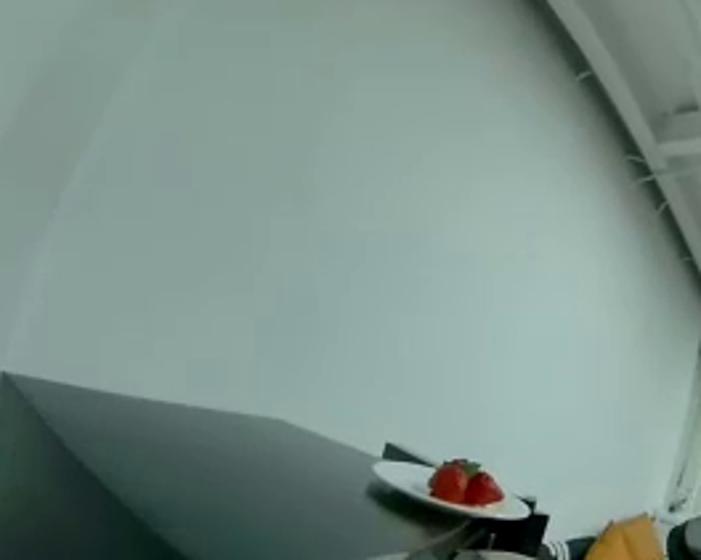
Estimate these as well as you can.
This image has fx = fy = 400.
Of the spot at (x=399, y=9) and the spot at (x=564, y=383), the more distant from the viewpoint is the spot at (x=564, y=383).
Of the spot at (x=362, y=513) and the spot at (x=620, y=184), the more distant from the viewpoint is the spot at (x=620, y=184).
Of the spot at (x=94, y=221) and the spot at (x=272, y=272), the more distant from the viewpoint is the spot at (x=272, y=272).
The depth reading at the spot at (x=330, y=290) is 93.7 centimeters.
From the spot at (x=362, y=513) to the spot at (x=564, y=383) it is 147.0 centimeters.
